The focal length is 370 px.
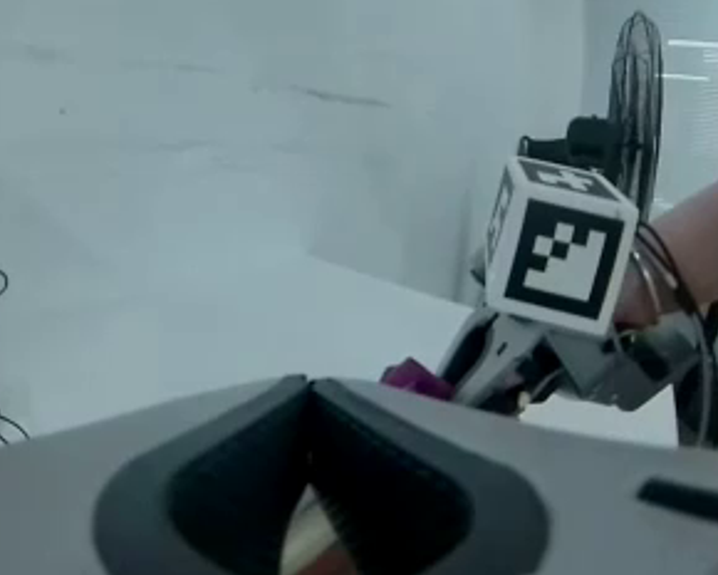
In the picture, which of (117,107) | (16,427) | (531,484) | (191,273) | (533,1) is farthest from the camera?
(533,1)

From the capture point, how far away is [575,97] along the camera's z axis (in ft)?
5.944

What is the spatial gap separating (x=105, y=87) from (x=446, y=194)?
1.013 m

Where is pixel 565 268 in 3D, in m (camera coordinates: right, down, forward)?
(0.100, -0.006, 0.173)

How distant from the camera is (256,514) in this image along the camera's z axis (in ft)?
0.298

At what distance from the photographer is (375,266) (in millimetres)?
923

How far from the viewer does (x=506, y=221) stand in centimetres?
17.9

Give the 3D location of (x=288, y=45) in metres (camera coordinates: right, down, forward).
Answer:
(-0.111, -0.390, 0.514)

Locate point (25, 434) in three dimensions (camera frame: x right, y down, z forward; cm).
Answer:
(-24.5, 12.9, 22.5)

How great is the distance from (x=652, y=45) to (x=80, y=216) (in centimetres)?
146.4

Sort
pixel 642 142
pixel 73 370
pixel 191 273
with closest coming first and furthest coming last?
1. pixel 73 370
2. pixel 191 273
3. pixel 642 142

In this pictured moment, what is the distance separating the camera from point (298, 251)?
68.8 cm

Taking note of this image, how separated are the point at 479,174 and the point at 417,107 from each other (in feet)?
1.895

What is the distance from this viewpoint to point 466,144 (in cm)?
120.0

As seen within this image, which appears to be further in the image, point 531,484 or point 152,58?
point 152,58

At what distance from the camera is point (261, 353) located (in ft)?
1.286

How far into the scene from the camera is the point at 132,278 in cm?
44.9

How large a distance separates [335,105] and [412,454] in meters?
0.684

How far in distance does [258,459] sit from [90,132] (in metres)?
0.433

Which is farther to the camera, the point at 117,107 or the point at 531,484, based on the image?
the point at 117,107

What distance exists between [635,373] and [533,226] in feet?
0.356

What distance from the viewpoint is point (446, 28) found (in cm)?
91.3

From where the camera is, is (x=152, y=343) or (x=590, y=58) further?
(x=590, y=58)
